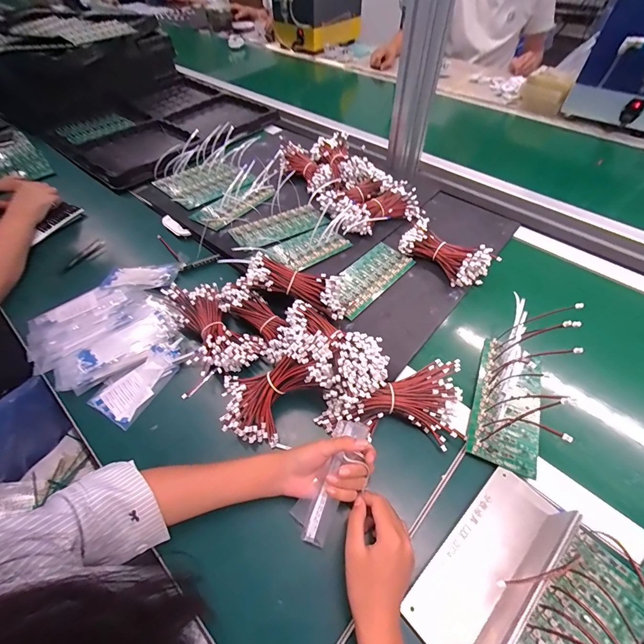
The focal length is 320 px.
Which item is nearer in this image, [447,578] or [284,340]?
[447,578]

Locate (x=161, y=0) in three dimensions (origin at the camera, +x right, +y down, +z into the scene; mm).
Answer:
(-995, -1992, 2008)

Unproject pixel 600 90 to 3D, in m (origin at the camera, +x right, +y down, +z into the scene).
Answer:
(0.737, -0.613, 0.857)

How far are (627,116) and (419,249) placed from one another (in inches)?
31.13

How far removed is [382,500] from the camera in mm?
351

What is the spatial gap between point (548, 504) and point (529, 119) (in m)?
1.13

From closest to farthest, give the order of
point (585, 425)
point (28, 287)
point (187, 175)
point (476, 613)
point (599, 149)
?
1. point (476, 613)
2. point (585, 425)
3. point (28, 287)
4. point (187, 175)
5. point (599, 149)

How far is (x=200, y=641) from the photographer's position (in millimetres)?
398

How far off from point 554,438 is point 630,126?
0.95 metres

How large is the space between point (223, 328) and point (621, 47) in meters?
1.14

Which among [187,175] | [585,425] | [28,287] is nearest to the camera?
[585,425]

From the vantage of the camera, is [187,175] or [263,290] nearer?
[263,290]

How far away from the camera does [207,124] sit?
1.03 metres

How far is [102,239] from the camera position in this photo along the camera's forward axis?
66.8cm

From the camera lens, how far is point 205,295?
20.67 inches

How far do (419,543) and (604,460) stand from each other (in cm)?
26.3

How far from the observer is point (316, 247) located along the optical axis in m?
0.62

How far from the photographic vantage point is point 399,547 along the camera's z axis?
318 millimetres

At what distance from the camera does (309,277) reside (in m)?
0.51

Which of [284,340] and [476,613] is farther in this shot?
[284,340]

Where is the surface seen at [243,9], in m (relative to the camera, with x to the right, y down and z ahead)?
(-0.408, -1.618, 1.679)

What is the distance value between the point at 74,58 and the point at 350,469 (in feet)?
4.15

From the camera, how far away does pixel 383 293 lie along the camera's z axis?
1.882ft
